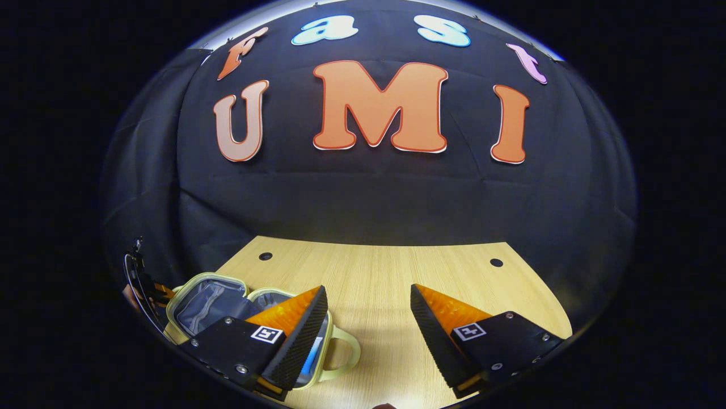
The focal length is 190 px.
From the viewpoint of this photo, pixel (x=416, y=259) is 57 cm away.
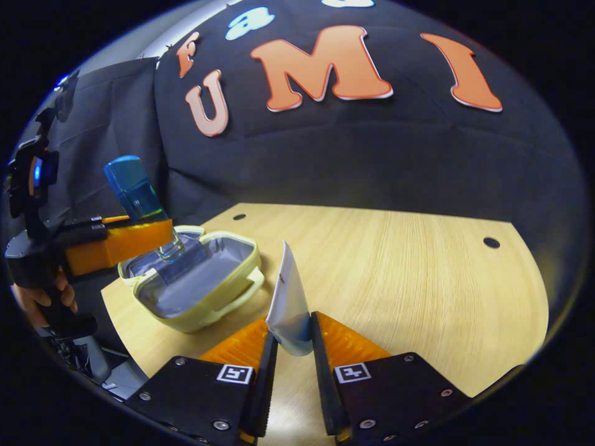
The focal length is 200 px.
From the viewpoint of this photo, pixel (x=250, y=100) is 51 cm away.
